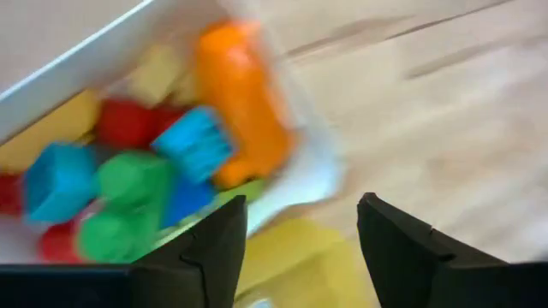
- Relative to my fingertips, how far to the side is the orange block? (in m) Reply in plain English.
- 0.028 m left, more or less.
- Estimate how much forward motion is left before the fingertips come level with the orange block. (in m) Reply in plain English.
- Still 0.056 m.
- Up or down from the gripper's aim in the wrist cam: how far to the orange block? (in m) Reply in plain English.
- Go 0.034 m up.
